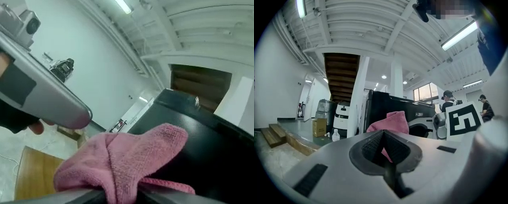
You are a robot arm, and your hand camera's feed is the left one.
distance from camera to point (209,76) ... 173.7 cm
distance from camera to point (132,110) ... 400.0 cm
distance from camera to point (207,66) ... 159.0 cm
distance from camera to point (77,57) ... 267.5 cm
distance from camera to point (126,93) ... 368.6 cm
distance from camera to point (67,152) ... 165.9 cm
